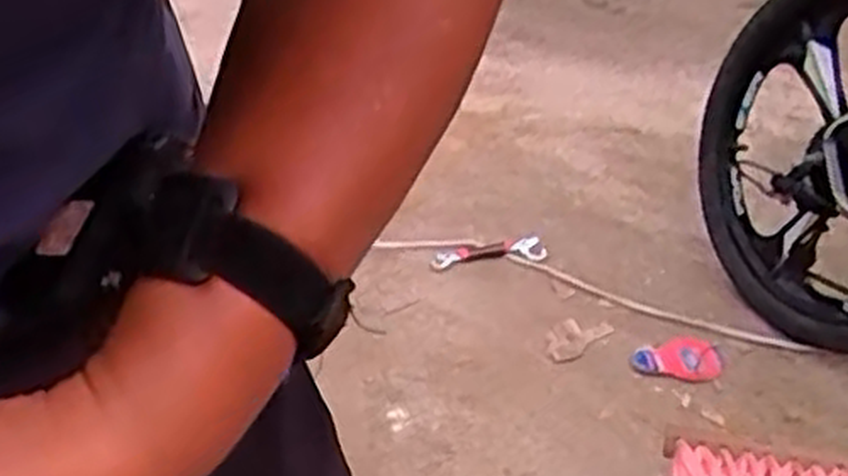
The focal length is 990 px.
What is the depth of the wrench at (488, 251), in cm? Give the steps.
Edges: (432, 260), (547, 250)
True span parallel to the image plane ~ 19.9 cm
Span in pixels = sqrt((547 - 432)**2 + (260 - 250)**2) = 115 px
Depth = focal length * true span / span in pixels = 990 * 19.9 / 115 = 171.3 cm
